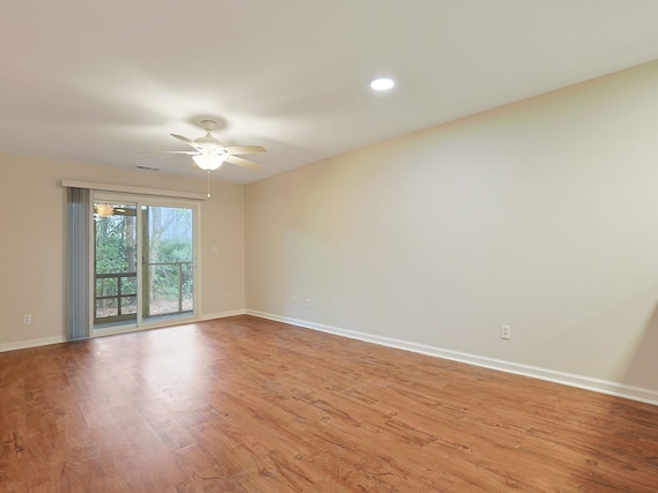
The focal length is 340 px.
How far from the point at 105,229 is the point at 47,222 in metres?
0.70

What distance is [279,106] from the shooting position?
316 cm

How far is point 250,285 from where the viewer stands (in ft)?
21.7

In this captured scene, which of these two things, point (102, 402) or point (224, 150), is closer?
point (102, 402)

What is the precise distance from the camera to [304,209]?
539cm

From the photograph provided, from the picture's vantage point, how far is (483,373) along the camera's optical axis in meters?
3.19

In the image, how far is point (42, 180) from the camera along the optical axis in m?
4.71

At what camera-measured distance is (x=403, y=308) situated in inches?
159

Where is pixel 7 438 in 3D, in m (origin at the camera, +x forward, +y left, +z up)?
(2.27, 2.08, -1.24)

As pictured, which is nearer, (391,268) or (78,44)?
(78,44)

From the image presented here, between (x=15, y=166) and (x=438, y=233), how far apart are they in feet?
17.7

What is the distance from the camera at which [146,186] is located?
18.1 feet

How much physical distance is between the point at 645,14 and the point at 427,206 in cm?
218

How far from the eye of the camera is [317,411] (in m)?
2.54

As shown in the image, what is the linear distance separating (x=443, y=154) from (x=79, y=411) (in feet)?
13.0

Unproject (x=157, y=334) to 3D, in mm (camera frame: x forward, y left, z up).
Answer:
(5133, 2526, -1298)

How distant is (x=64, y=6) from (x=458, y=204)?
11.0 ft

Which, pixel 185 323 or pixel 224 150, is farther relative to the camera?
pixel 185 323

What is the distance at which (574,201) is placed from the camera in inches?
111

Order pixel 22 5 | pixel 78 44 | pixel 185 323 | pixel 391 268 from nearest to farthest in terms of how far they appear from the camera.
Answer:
pixel 22 5
pixel 78 44
pixel 391 268
pixel 185 323

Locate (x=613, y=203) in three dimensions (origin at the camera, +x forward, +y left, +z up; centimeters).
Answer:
(264, -222, 33)

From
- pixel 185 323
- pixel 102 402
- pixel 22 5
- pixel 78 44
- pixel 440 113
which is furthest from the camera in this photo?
pixel 185 323

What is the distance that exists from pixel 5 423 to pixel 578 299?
4433 mm
